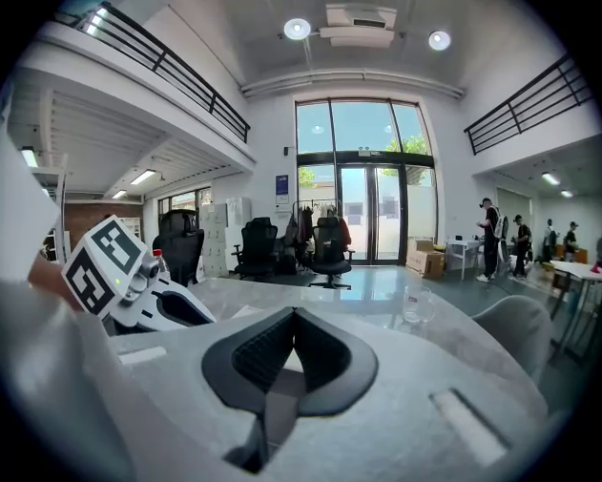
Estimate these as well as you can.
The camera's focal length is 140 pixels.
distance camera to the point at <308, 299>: 0.6 m.
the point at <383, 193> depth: 2.9 m.
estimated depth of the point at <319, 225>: 2.2 m.
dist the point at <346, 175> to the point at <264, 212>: 2.1 m.
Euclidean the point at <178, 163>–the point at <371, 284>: 4.7 m.
